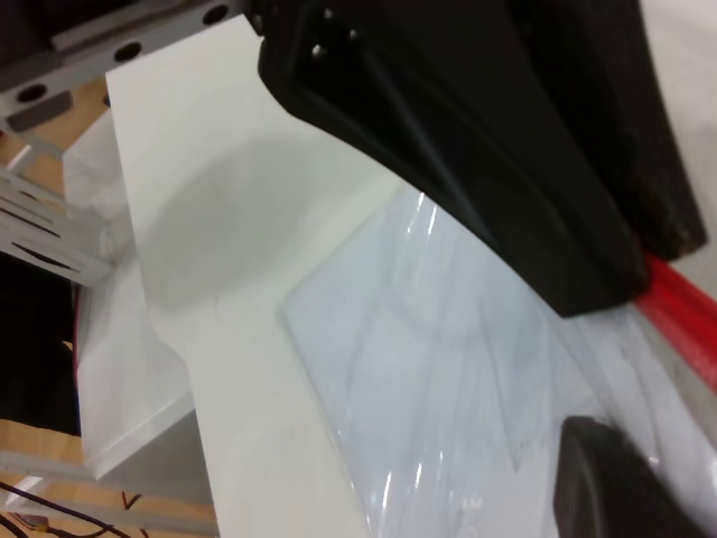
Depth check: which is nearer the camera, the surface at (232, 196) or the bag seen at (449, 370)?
the bag seen at (449, 370)

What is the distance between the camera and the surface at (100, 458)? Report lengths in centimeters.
approx. 105.6 cm

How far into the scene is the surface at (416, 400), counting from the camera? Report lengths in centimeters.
approx. 33.8 cm

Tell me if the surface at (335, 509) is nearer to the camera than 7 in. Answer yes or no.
no

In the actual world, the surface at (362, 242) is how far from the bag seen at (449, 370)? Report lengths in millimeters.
approx. 101 mm

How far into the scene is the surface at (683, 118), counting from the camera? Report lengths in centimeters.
approx. 30.7 cm

